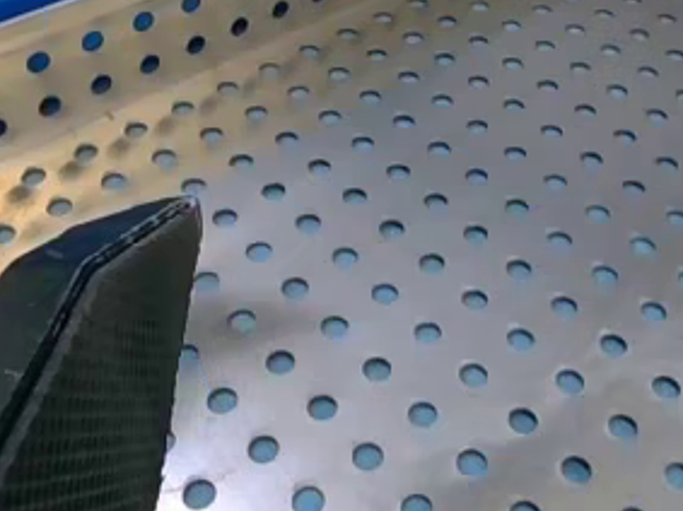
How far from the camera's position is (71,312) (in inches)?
3.04

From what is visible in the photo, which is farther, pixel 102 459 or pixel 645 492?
pixel 645 492

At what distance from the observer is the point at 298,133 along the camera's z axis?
0.868ft

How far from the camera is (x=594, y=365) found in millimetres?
209

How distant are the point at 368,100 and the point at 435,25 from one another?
0.043m

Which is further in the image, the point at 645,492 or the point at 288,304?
the point at 288,304

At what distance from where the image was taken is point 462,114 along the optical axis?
0.268 m

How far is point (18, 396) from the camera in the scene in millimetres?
69

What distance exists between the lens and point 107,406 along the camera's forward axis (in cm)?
8.0

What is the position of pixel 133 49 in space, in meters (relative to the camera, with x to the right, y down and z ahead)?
(-0.057, -0.058, 0.263)

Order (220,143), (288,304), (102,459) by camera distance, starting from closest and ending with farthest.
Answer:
(102,459)
(288,304)
(220,143)

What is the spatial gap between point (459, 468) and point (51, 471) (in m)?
0.135

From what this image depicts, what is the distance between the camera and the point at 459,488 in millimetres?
192

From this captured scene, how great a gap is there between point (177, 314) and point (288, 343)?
0.120 metres

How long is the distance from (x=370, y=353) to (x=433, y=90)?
9.6cm

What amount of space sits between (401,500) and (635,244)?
0.090 meters

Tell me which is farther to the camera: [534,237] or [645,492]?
[534,237]

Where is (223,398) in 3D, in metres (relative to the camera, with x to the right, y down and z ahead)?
(-0.025, 0.030, 0.210)

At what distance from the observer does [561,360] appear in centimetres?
21.0

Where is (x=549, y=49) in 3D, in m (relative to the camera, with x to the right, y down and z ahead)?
(0.066, -0.065, 0.290)

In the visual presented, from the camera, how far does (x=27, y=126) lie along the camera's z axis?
0.843 ft

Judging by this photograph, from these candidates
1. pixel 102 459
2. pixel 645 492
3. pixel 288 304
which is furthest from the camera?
pixel 288 304
